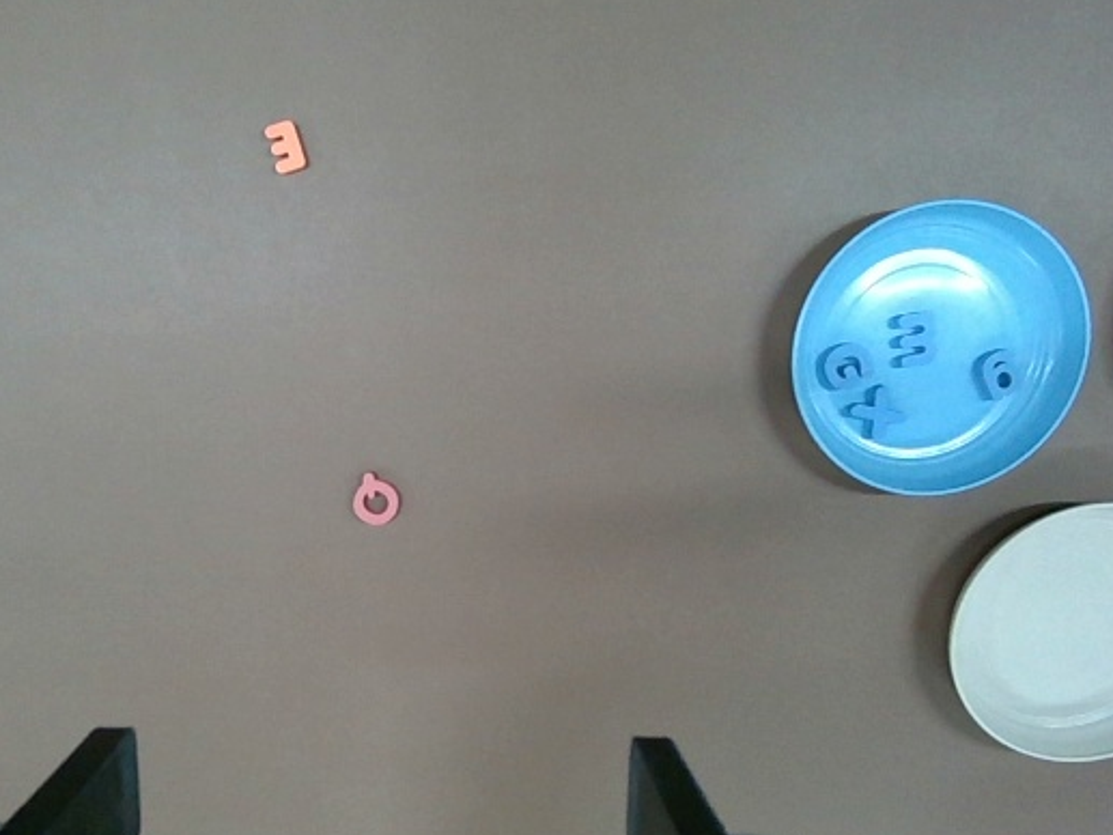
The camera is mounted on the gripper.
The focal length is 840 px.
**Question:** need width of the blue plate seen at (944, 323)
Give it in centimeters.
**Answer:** 19.9 cm

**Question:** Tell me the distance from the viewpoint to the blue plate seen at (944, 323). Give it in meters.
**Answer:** 0.576 m

